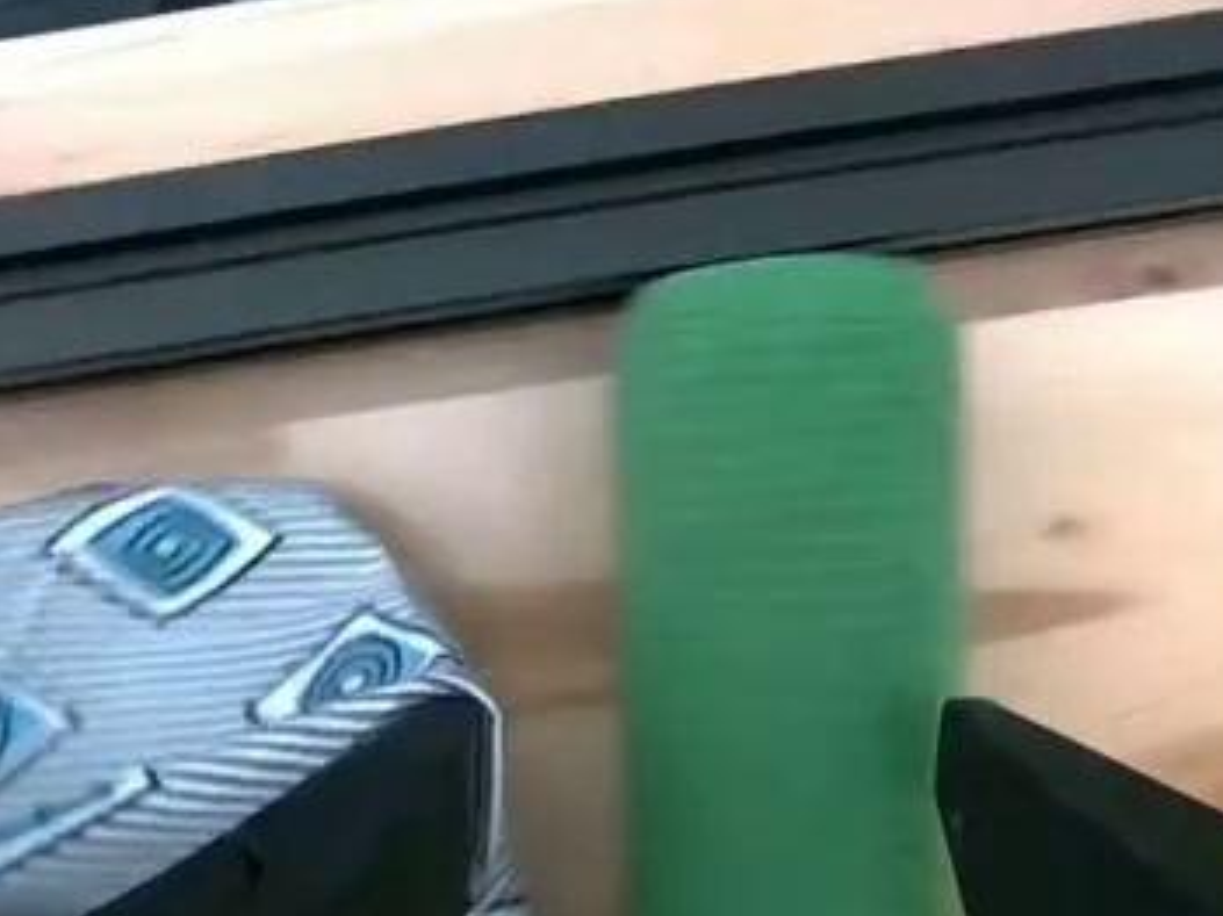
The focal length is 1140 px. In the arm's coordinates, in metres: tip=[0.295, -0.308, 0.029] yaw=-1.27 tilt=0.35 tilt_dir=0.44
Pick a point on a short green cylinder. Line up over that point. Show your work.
Short green cylinder: at (785, 684)
Spot straight below the gripper: (710, 735)
Error right in the picture: about 0.008 m
Error up in the picture: about 0.005 m
Picture right, in the arm's axes = (cos(yaw), sin(yaw)) = (cos(-1.27), sin(-1.27)) = (0.296, -0.955)
Picture up, in the arm's axes = (-sin(yaw), cos(yaw)) = (0.955, 0.296)
Move = error right * picture right + error up * picture up = 0.008 * (0.296, -0.955) + 0.005 * (0.955, 0.296) = (0.007, -0.006) m
Goal = tip + move = (0.295, -0.308) + (0.007, -0.006) = (0.302, -0.314) m
Distance to move = sqrt(0.007^2 + (-0.006)^2) = 0.009 m
Lined up already (within 0.02 m)? 0.009 < 0.02, so yes
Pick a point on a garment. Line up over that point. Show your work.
Garment: at (85, 701)
Spot straight below the gripper: (710, 735)
Error right in the picture: about -0.069 m
Error up in the picture: about 0.001 m
Picture right, in the arm's axes = (cos(yaw), sin(yaw)) = (cos(-1.27), sin(-1.27)) = (0.296, -0.955)
Picture up, in the arm's axes = (-sin(yaw), cos(yaw)) = (0.955, 0.296)
Move = error right * picture right + error up * picture up = -0.069 * (0.296, -0.955) + 0.001 * (0.955, 0.296) = (-0.019, 0.066) m
Goal = tip + move = (0.295, -0.308) + (-0.019, 0.066) = (0.276, -0.242) m
Distance to move = sqrt((-0.019)^2 + 0.066^2) = 0.069 m
Lined up already (within 0.02 m)? 0.069 >= 0.02, so no
